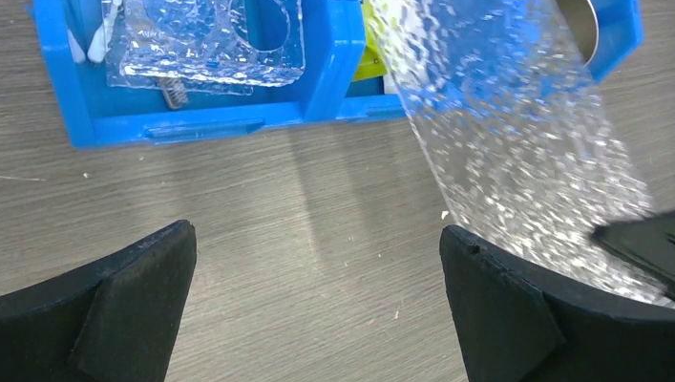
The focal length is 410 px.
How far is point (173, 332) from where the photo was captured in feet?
0.412

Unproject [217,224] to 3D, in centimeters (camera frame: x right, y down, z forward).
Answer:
(-9.1, 2.5, 30.9)

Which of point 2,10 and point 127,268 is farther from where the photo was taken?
point 2,10

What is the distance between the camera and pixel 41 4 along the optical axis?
0.168m

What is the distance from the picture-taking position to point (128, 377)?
97 mm

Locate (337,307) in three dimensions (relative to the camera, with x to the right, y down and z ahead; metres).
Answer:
(0.000, 0.099, 0.353)

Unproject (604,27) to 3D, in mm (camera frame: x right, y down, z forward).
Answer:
(250, -153, 387)

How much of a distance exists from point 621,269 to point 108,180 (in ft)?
1.100

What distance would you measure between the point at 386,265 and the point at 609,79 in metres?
0.408

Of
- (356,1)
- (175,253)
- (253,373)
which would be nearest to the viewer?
(175,253)

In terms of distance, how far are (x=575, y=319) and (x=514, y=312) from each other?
0.89 inches

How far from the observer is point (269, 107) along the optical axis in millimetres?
271

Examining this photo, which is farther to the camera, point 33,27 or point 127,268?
point 33,27

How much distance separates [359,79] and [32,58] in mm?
233

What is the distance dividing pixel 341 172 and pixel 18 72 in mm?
240

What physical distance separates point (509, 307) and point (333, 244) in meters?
0.262

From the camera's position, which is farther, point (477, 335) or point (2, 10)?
point (2, 10)

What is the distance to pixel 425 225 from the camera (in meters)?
0.397

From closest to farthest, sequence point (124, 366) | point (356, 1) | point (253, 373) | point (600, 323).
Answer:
point (600, 323), point (124, 366), point (356, 1), point (253, 373)

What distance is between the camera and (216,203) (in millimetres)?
309

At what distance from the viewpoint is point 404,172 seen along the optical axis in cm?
38.8

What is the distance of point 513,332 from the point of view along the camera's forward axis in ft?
0.308

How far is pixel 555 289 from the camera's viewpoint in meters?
0.086
